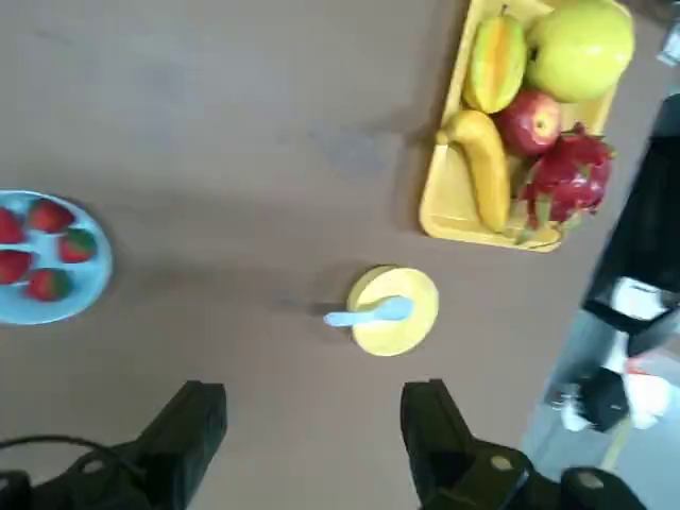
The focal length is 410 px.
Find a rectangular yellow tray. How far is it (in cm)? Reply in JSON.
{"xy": [449, 217], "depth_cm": 55.3}
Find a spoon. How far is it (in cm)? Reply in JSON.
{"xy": [397, 307], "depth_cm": 51.7}
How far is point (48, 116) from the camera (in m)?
0.359
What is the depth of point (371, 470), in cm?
64.3
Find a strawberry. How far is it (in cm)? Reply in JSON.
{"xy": [48, 217], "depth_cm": 35.2}
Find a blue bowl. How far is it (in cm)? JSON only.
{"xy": [90, 275], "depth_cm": 39.0}
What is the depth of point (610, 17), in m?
0.437
